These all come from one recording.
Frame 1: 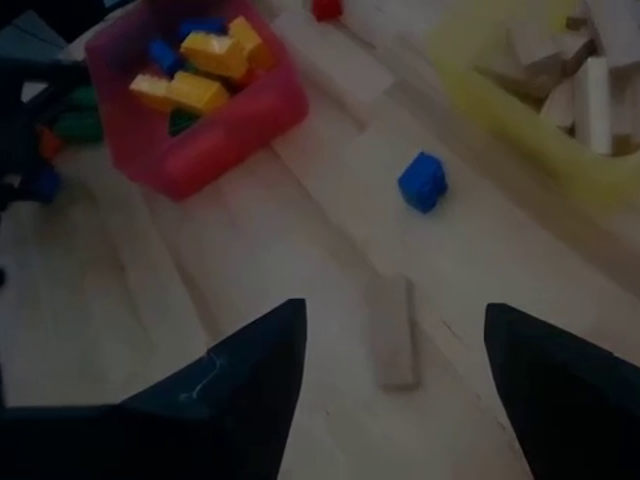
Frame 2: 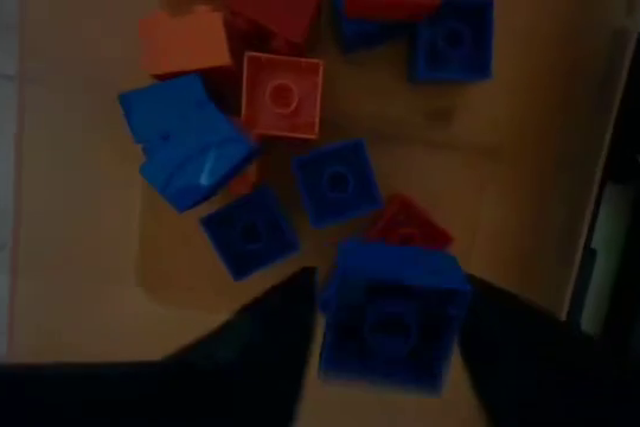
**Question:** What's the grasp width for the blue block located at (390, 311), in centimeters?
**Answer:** 3.5 centimeters

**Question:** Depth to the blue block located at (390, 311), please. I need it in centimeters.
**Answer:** 9.5 centimeters

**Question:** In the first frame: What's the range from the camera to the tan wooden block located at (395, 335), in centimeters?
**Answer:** 29.2 centimeters

